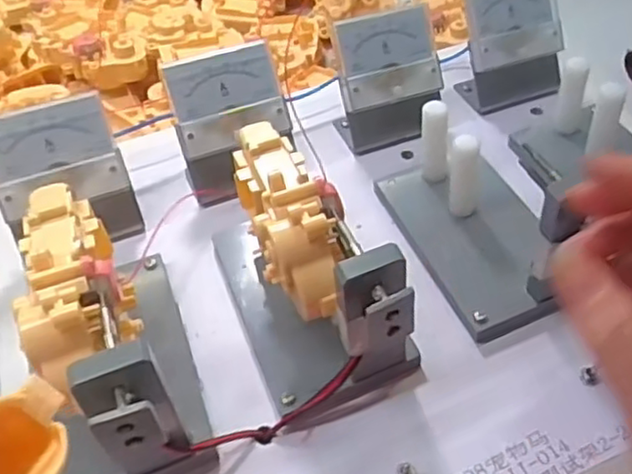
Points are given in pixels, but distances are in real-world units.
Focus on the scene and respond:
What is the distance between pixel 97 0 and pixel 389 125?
1.310 ft

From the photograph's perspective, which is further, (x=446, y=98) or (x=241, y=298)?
(x=446, y=98)

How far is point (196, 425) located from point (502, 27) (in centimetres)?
30.3

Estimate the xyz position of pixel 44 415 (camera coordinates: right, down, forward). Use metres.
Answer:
(-0.065, 0.043, 0.174)

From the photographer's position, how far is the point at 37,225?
29.7cm

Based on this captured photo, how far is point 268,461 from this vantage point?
29.9cm

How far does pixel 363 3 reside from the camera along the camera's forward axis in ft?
1.879

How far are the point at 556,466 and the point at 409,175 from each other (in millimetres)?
179

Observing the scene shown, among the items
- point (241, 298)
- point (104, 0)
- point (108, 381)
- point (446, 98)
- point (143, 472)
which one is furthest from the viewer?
point (104, 0)

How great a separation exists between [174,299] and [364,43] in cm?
18.6

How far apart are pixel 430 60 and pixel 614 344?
242 millimetres

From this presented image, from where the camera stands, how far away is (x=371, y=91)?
1.336 feet

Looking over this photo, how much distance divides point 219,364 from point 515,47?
271 millimetres

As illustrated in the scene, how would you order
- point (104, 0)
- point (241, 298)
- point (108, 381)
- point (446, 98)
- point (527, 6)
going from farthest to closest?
point (104, 0) → point (446, 98) → point (527, 6) → point (241, 298) → point (108, 381)

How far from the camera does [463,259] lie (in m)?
0.350

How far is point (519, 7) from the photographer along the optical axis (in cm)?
42.3

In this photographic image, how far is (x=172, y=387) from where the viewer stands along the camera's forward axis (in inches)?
12.71

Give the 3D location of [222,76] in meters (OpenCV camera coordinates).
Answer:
(-0.053, -0.093, 0.386)

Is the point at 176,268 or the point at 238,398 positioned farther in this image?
the point at 176,268

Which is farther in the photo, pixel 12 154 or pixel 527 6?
pixel 527 6

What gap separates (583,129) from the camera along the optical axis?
0.392 metres

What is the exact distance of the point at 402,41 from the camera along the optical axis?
0.405 meters

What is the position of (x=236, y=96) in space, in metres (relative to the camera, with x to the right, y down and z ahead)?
(-0.046, -0.082, 0.390)
